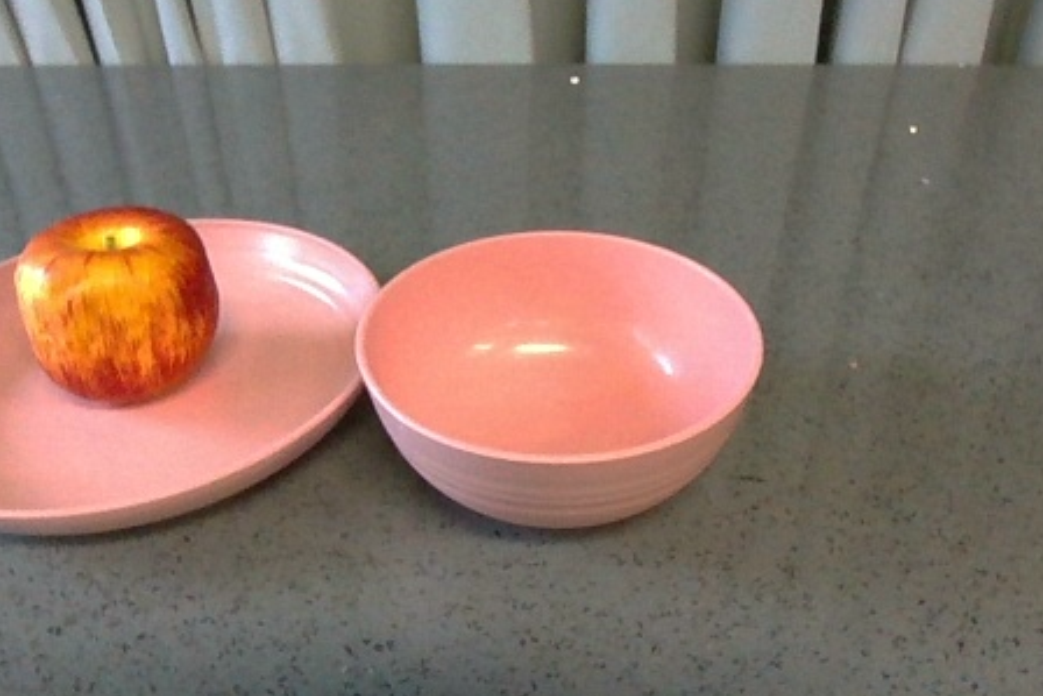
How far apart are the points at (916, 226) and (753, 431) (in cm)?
21.3
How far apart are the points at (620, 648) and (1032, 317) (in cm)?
27.5
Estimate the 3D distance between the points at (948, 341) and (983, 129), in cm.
29.6
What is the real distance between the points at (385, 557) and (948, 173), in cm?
43.6
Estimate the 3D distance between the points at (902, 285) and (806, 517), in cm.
17.3
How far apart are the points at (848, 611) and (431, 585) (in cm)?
12.8
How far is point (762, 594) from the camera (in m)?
0.282
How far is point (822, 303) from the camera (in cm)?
42.7
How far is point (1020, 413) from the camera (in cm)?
35.5
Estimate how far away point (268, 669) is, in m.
0.261
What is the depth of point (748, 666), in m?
0.261
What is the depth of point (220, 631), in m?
0.270
